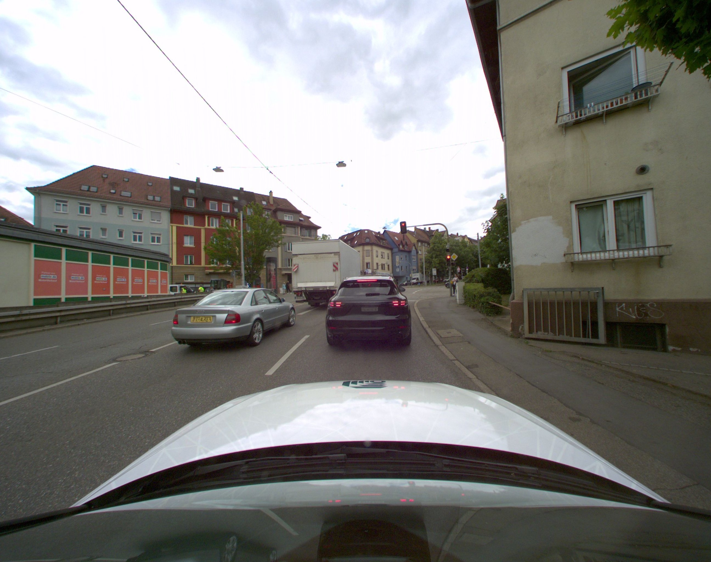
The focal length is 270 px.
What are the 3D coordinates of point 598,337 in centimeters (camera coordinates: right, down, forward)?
(475, 114, 530)

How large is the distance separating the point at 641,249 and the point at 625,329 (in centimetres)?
157

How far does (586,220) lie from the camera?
5.77m

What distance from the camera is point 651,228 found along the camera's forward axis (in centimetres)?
509

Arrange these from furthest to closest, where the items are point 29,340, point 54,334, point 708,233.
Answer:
point 54,334, point 29,340, point 708,233

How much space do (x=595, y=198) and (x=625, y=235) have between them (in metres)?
0.93

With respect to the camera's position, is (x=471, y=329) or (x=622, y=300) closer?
(x=622, y=300)

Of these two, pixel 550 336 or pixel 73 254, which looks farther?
pixel 73 254

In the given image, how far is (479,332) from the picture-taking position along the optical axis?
669 cm

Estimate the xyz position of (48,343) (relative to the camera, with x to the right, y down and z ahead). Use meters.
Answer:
(-8.47, 1.73, 7.23)

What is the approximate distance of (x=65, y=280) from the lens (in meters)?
12.1

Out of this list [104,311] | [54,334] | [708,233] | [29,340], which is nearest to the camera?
[708,233]

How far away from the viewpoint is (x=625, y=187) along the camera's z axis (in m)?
5.28

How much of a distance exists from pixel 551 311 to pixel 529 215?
2199mm

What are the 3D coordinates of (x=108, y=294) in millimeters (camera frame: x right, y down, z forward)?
(-13469, 797, 14233)

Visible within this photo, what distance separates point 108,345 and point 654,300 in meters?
12.2

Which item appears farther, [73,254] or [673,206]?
[73,254]

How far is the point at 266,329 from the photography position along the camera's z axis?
6.99 m

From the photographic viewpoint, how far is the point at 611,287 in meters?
5.39

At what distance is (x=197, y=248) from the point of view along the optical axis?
45.1 metres

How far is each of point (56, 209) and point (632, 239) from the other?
183 ft

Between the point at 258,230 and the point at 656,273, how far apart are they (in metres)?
28.2

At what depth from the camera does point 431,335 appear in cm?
694
